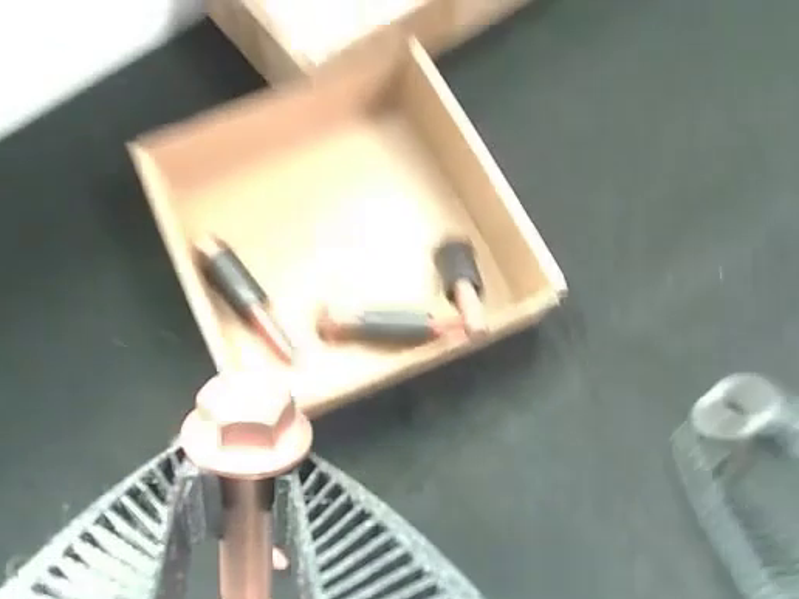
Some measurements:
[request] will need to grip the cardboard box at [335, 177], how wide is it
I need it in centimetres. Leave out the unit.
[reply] 16.4
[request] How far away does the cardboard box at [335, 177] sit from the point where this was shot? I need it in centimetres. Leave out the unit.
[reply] 37.5
